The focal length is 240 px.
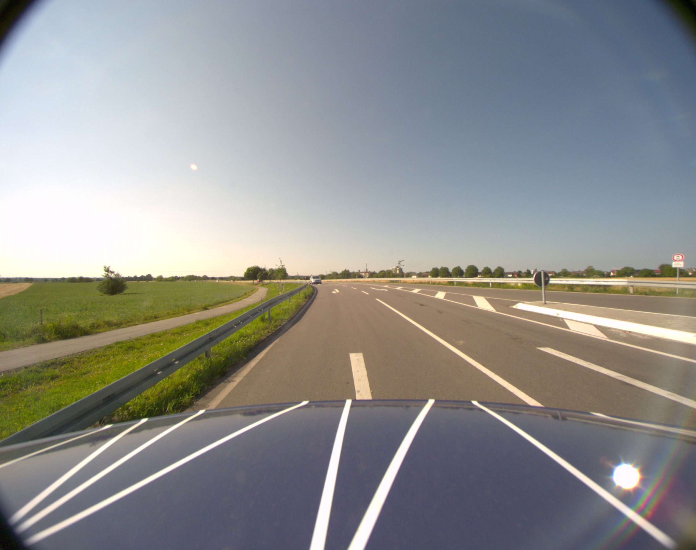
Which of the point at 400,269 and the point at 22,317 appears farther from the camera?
the point at 400,269

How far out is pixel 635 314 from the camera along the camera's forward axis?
315 inches

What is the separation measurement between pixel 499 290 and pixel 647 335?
513 inches

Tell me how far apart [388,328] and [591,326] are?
5.38 metres

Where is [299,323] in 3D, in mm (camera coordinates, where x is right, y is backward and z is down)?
(-1746, -8539, 1606)

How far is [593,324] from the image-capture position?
655 centimetres

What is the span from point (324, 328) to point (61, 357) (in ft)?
26.8

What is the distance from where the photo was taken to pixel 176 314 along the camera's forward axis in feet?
63.1

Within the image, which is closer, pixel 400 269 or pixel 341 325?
pixel 341 325

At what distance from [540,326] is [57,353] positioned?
15260 millimetres

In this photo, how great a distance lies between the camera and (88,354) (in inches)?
307

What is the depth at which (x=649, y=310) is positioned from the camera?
341 inches

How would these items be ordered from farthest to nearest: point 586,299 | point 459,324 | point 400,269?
1. point 400,269
2. point 586,299
3. point 459,324

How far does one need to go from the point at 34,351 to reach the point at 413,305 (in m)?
14.7

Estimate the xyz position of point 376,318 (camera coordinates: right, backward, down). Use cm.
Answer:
(100, -901, 150)

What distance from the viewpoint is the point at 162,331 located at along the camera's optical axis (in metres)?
12.2

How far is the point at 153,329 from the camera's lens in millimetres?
13004

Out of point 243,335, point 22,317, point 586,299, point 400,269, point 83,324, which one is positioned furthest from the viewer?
point 400,269

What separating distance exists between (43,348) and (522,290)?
81.2 feet

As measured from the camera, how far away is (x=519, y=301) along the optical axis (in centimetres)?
1182

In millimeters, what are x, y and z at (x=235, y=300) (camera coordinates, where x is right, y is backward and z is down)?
(-15838, -34011, 3182)

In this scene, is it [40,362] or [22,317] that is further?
[22,317]

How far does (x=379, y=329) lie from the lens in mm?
7276
